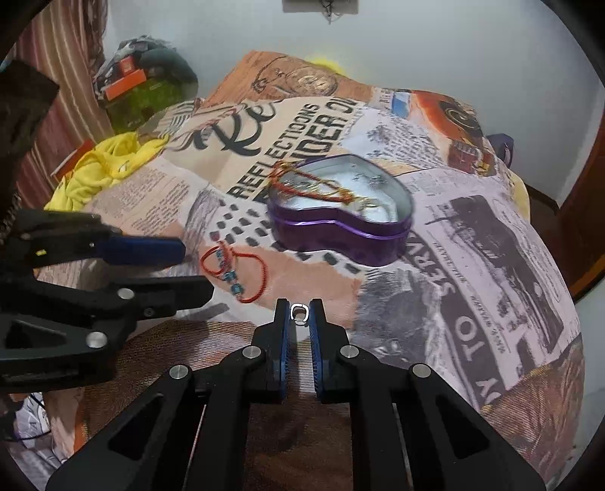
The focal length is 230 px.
Operator: Give me the depth of pixel 149,81. (Unit: millimeters)
Robot: 987
Operator: Can you tell how far pixel 384,206 is from the camera (millimeters)?
Robot: 157
Operator: What depth would a depth sensor at the camera report for pixel 191,68 (millimeters)?
Robot: 1146
Operator: Tell me if pixel 299,383 is nearer to the camera than 200 millimetres. Return a boolean.
Robot: True
Operator: Depth-wise, pixel 449,164 or pixel 354,103: which comes first?
Robot: pixel 449,164
